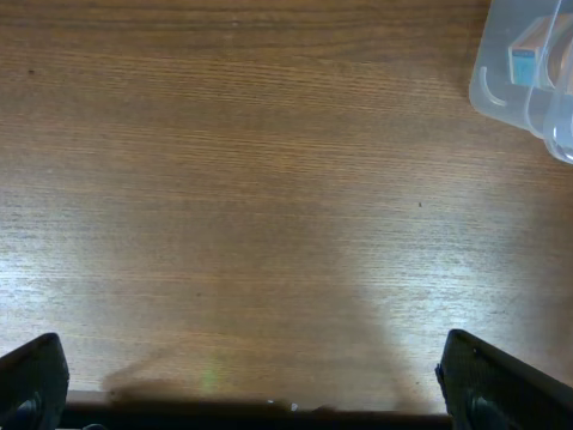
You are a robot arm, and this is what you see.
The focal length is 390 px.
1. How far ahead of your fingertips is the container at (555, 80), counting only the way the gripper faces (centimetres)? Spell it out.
ten centimetres
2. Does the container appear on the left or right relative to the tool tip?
right
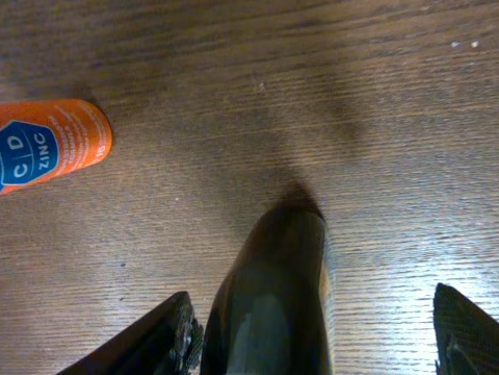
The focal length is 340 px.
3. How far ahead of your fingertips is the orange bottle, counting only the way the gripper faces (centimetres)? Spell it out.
three centimetres
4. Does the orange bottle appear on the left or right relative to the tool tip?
left
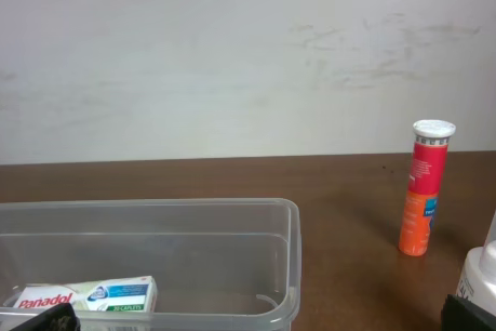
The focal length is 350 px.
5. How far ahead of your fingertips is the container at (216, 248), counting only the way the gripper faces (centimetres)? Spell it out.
twenty centimetres
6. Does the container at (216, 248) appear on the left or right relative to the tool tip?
left
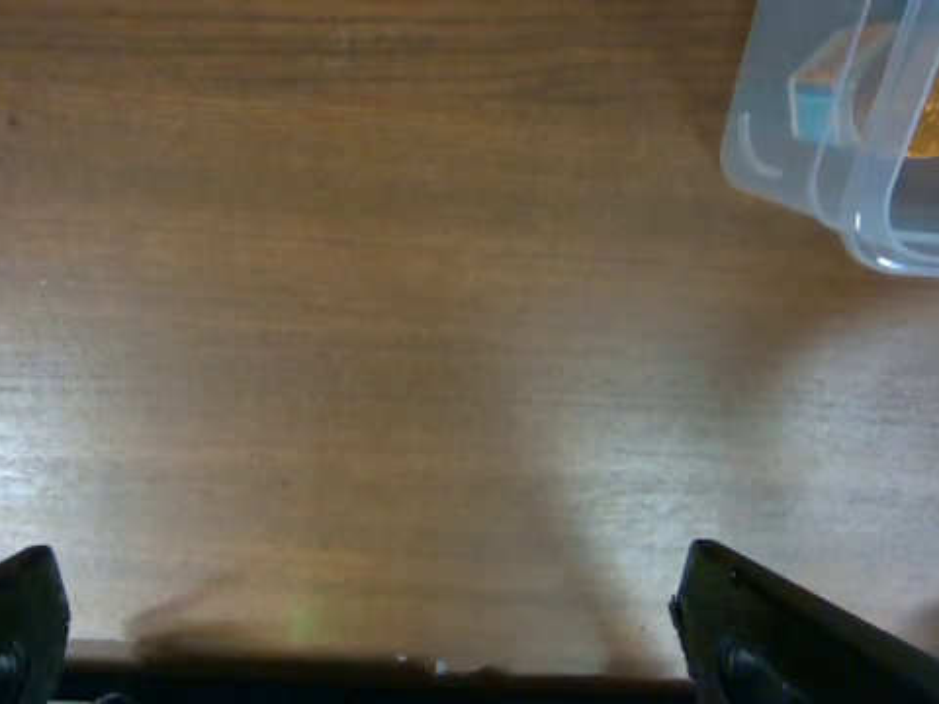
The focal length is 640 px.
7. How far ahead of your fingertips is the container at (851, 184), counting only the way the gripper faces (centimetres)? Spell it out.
eleven centimetres
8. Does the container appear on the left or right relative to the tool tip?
right
